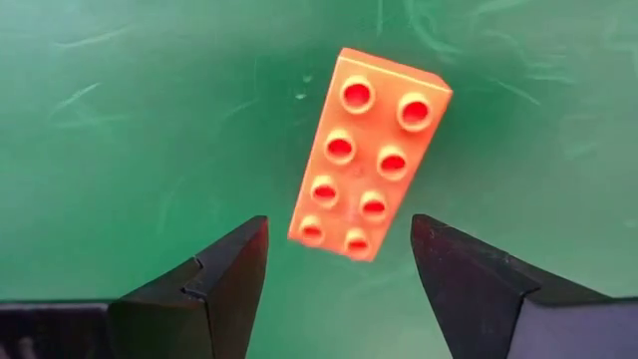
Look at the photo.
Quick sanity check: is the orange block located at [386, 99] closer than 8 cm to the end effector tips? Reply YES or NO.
YES.
